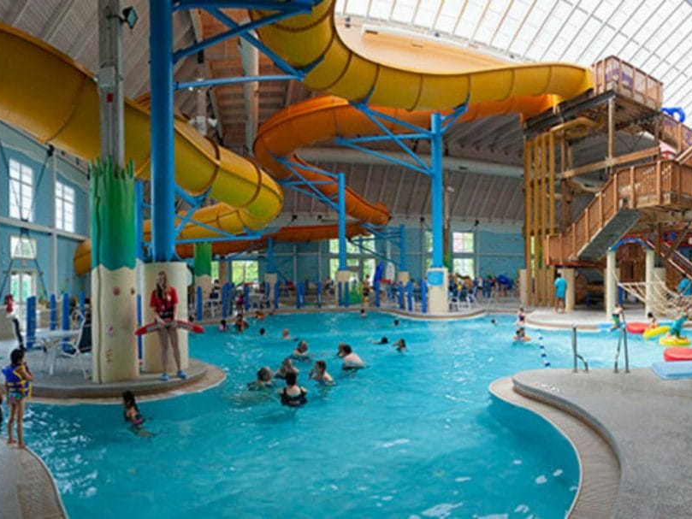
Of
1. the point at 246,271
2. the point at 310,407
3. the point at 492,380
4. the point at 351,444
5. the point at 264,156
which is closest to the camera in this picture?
the point at 351,444

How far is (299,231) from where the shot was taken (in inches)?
1035

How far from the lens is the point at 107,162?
22.0ft

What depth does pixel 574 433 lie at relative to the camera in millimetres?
4644

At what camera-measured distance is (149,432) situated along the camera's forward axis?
5.61 metres

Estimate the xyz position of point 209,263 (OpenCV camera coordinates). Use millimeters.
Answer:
(-5823, 182, 21489)

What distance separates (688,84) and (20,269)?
32095mm

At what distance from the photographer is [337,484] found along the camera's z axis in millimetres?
4329

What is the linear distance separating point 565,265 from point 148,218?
1910 cm

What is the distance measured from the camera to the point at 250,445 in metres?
5.35

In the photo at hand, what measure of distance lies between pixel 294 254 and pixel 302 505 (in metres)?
26.0

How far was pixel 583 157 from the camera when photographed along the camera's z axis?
3040 centimetres

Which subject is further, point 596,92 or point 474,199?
point 474,199

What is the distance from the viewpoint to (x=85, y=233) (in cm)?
1975

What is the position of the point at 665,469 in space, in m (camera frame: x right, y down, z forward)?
(2.11, 1.39, 3.31)

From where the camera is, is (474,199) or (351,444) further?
(474,199)

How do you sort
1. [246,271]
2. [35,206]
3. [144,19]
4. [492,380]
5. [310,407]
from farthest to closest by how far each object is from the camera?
[246,271] > [35,206] > [144,19] > [492,380] > [310,407]

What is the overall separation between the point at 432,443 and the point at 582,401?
1.60 meters

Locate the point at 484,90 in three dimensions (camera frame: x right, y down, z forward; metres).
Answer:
(4.09, -5.00, 14.85)

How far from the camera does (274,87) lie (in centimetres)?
2169

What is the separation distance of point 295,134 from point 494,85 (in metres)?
6.59

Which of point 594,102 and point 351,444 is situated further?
point 594,102

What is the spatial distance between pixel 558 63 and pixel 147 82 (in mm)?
12846
